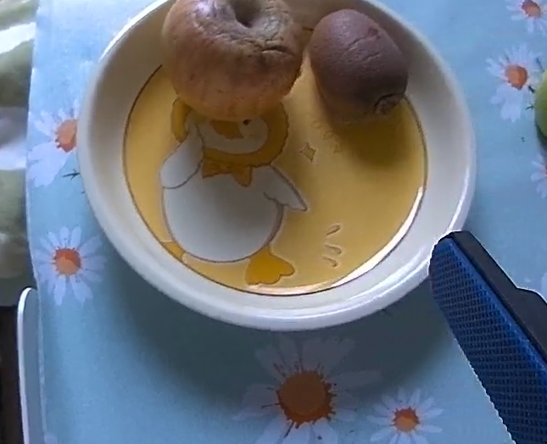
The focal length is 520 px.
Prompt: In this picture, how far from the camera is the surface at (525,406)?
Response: Around 7.9 centimeters.

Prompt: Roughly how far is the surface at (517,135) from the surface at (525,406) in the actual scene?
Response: Around 26.2 centimeters.

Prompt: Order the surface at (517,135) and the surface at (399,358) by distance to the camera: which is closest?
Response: The surface at (399,358).

